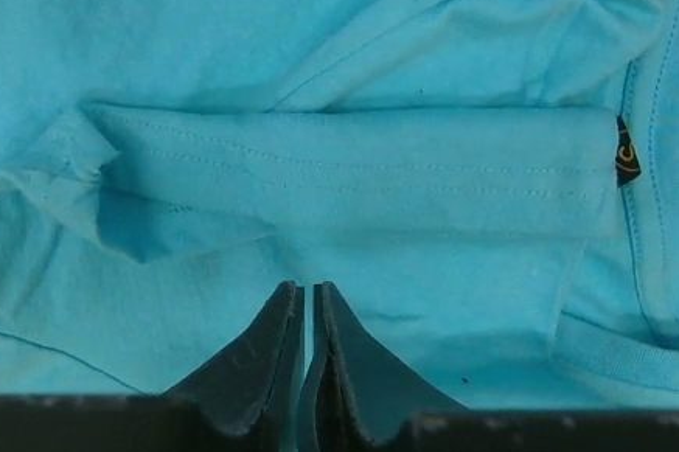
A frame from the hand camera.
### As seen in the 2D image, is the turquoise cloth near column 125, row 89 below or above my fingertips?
above

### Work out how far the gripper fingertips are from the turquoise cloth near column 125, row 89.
approximately 3.0 in

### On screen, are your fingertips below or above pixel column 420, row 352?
above

